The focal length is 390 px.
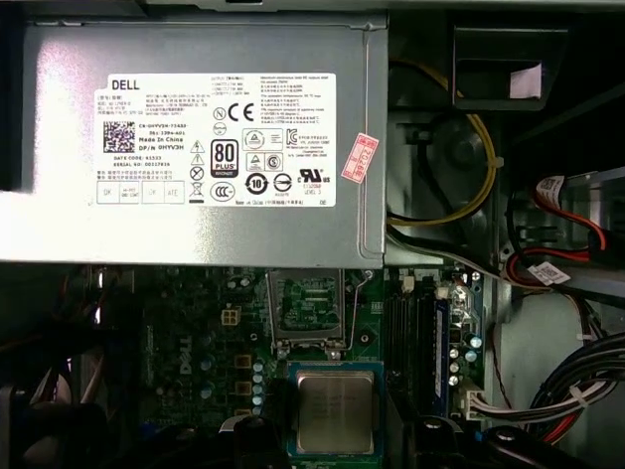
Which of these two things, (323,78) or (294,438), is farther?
(294,438)

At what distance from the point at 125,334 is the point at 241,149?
0.136 m

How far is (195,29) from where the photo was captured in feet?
0.409

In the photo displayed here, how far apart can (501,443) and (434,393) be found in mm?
159

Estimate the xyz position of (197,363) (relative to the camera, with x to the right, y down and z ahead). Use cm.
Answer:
(-7.9, 8.8, 26.6)

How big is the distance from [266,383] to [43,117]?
20.2 centimetres

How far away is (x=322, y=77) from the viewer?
12.5cm

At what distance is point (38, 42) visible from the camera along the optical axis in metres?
0.126

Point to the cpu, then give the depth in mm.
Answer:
(334,410), 151 mm

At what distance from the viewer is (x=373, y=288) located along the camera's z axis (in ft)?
0.873

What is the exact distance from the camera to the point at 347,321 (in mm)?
265

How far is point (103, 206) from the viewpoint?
4.93 inches

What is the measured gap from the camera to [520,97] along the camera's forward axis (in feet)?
0.427

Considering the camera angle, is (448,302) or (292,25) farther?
(448,302)

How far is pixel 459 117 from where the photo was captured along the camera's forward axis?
277 millimetres

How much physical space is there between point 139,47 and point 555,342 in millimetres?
308

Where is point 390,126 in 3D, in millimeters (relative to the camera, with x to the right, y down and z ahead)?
(55, -76, 278)

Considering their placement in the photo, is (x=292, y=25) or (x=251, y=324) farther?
(x=251, y=324)
